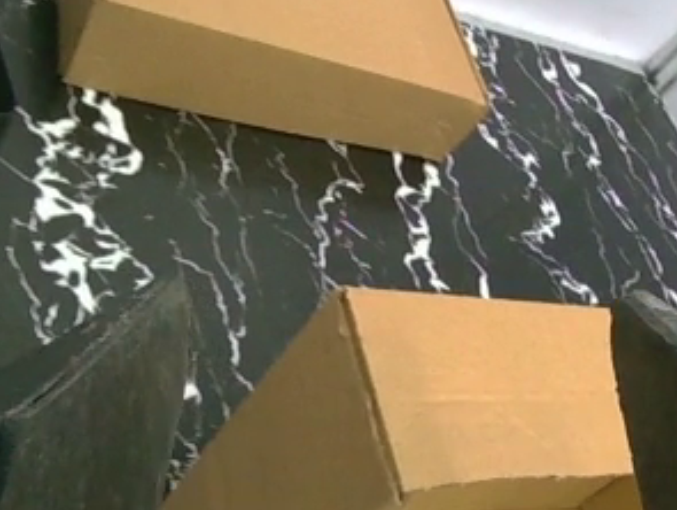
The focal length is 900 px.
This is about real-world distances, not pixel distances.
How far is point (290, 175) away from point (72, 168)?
0.13 meters

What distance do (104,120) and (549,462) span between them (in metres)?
0.33

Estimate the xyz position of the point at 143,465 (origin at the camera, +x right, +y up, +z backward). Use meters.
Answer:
(-0.027, -0.030, -0.132)

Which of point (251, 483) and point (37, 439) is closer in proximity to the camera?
point (37, 439)

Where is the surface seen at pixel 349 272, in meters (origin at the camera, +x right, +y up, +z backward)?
(0.007, -0.009, -0.515)

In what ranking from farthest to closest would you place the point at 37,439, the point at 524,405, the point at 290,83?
the point at 290,83 > the point at 524,405 > the point at 37,439

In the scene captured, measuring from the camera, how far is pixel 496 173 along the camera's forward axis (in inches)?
25.53

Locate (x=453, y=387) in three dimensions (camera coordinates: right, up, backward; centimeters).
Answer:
(3.2, -3.6, -24.6)

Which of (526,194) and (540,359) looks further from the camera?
(526,194)

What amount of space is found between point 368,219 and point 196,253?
0.12m

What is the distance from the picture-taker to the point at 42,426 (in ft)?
0.31

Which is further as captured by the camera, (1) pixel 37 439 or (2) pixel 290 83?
(2) pixel 290 83

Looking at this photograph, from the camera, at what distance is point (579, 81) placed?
0.81 meters

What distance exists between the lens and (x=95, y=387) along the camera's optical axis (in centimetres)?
11.1

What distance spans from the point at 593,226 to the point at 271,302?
30.5cm

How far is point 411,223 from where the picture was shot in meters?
0.57

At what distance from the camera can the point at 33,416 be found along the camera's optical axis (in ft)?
0.30

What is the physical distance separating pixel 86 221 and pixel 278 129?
5.92 inches

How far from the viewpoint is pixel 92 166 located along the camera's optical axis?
1.538 feet

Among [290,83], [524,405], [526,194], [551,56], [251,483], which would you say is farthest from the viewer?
[551,56]

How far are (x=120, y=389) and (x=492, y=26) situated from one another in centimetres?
71.5

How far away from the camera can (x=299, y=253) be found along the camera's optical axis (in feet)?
1.66

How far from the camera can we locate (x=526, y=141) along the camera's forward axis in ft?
2.28
